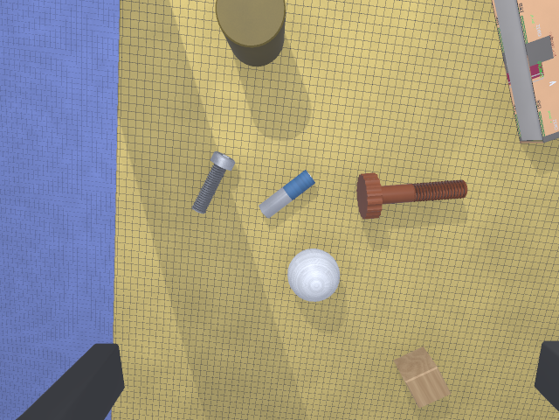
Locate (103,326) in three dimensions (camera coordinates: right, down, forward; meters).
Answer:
(-0.723, 0.479, 1.366)

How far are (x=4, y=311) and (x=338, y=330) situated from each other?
1540 mm

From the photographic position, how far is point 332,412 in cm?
43.1

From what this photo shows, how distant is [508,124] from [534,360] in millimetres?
294

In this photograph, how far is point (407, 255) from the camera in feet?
1.275

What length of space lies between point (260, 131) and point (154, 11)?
0.159m

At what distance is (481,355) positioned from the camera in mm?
415

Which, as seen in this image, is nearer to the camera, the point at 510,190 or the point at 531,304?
the point at 510,190

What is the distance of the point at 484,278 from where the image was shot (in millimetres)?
394

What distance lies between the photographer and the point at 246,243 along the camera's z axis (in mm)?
385

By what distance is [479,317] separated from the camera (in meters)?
0.404

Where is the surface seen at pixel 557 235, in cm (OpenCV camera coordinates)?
(32.1, 3.0, 38.4)

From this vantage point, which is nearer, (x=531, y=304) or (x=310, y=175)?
(x=310, y=175)

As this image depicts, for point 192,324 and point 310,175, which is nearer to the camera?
point 310,175

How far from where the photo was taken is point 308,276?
0.336 meters

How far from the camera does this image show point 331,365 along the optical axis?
0.417 m

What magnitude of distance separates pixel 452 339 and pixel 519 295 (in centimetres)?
9.4
